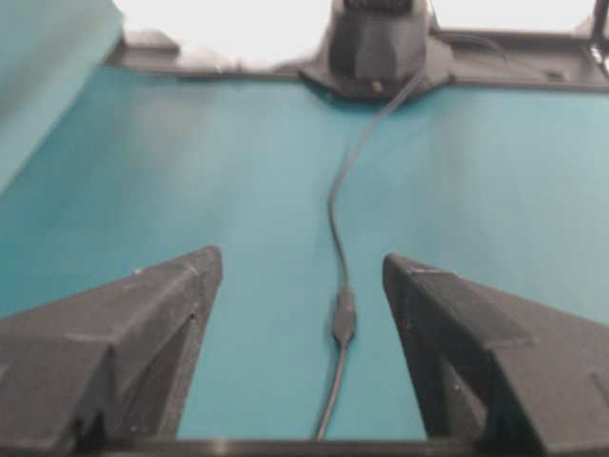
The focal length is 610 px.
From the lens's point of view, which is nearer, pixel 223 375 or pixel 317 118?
pixel 223 375

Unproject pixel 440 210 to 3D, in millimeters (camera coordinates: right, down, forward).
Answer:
(124, -12, 511)

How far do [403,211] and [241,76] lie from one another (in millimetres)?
258

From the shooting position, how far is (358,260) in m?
0.466

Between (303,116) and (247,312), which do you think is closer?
(247,312)

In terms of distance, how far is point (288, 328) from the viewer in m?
0.420

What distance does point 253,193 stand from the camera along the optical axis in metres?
0.523

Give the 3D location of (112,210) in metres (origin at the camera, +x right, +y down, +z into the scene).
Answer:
(-0.149, -0.012, 0.500)

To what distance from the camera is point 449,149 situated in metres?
0.567

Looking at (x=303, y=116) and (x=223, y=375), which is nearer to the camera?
(x=223, y=375)

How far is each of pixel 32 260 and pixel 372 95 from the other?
13.71 inches

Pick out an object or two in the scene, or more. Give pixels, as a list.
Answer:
- joint [343,317]

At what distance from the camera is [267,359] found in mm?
402

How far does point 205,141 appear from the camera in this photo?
1.871ft

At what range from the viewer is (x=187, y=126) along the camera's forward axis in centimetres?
59.1

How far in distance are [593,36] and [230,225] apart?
499mm

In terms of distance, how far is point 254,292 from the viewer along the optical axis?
1.465 ft

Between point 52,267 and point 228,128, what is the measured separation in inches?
8.59
